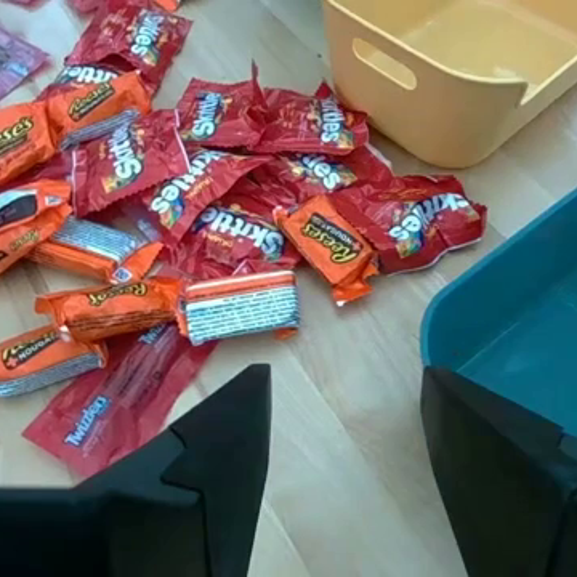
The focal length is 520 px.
closest to fingertips between the orange bin located at 492,64 and the orange wrapper located at 332,246: orange wrapper
fingertips → the reddish packet located at 100,419 (centimeters): 17.1
tool tip to the small teal plastic bin located at 534,329 (centimeters): 19.3
